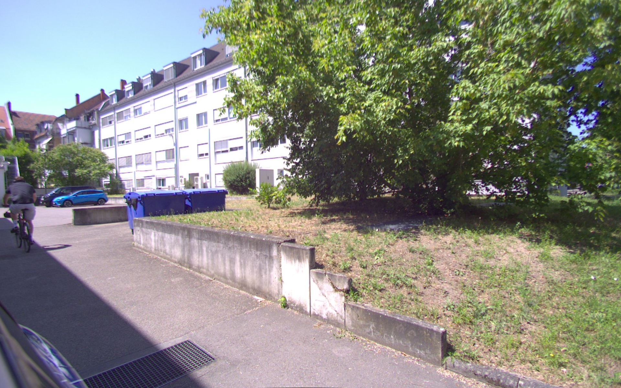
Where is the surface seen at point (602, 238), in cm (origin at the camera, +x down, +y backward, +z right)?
(61, -439, 403)

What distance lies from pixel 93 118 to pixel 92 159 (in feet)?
36.1

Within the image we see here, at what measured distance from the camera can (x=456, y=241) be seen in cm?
428

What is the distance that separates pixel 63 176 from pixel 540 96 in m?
51.5

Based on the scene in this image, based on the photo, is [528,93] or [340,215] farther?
[340,215]

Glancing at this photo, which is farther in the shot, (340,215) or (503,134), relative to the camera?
(340,215)

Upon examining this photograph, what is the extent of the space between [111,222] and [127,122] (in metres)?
34.8

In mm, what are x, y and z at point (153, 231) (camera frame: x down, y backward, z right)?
(802, -6887, -3244)

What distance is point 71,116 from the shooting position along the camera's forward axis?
188 feet

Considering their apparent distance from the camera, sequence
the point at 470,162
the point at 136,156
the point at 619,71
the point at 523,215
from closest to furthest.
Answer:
the point at 619,71
the point at 523,215
the point at 470,162
the point at 136,156

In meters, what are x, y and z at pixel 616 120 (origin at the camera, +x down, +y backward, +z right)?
(-1.26, -5.75, 5.54)

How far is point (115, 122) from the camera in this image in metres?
45.4

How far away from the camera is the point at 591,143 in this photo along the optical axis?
5239 millimetres

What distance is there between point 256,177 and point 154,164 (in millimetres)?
22006

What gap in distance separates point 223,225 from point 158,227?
205 cm

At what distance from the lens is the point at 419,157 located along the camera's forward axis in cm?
552

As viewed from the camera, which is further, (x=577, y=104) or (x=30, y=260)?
(x=30, y=260)

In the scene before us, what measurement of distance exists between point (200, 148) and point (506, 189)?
3130 cm

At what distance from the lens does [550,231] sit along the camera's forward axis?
15.9 ft

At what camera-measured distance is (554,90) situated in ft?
11.6

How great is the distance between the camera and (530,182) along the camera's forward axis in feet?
19.3

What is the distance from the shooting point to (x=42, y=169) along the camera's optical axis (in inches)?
1562

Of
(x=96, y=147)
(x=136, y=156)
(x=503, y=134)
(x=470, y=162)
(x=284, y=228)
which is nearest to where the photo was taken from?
(x=284, y=228)
